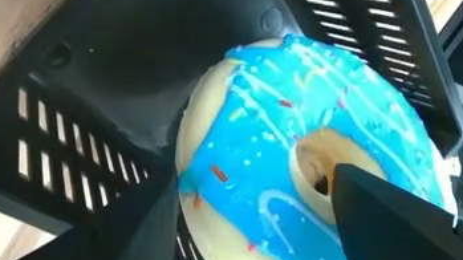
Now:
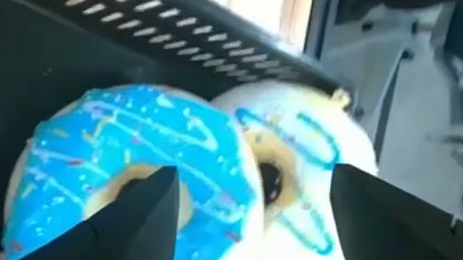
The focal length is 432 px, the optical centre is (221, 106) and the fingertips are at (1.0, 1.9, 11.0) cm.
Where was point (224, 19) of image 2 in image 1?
[419, 12]
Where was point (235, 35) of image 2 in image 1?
[412, 32]
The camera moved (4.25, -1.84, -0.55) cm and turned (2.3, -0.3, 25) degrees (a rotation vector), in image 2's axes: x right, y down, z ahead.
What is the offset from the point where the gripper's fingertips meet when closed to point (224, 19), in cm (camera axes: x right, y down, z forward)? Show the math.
Same point in image 1: (419, 12)
Lens distortion: small
With the camera's turn undone = (419, 12) rotated by (-2.3, 0.3, -25) degrees = (365, -45)
Disparity in x = 365 - 224 = 141 px
Pixels from centre = 365 - 221 = 144 px
Depth = (focal length * move right - pixels from centre * move ahead) / disparity = (432 * 4.25 - 144 * (-0.55)) / 141 = (1836 - (-79.2)) / 141 = 1915.2 / 141 = 13.6 cm
Right of the camera = (x - centre x) * depth / focal length = (224 - 221) * 13.6 / 432 = 0.1 cm
Down from the camera = (y - centre y) * depth / focal length = (19 - 106) * 13.6 / 432 = -2.7 cm
From the fingertips = (right, down, depth) - fingertips = (0.1, -2.7, 13.6) - (1.0, 1.9, 11.0) = (-0.9, -4.6, 2.6) cm
If I closed now, would that point be between the fingertips? no
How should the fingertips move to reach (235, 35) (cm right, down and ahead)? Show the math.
Same point in image 1: (412, 32)
Lens distortion: small
With the camera's turn undone = (412, 32) rotated by (-2.3, 0.3, -25) degrees = (368, -24)
Disparity in x = 368 - 235 = 133 px
Pixels from centre = 368 - 221 = 147 px
Depth = (focal length * move right - pixels from centre * move ahead) / disparity = (432 * 4.25 - 147 * (-0.55)) / 133 = (1836 - (-80.85)) / 133 = 1916.85 / 133 = 14.4 cm
Right of the camera = (x - centre x) * depth / focal length = (235 - 221) * 14.4 / 432 = 0.5 cm
Down from the camera = (y - centre y) * depth / focal length = (35 - 106) * 14.4 / 432 = -2.4 cm
From the fingertips = (right, down, depth) - fingertips = (0.5, -2.4, 14.4) - (1.0, 1.9, 11.0) = (-0.5, -4.3, 3.4) cm
If I closed now, would that point be between the fingertips? no
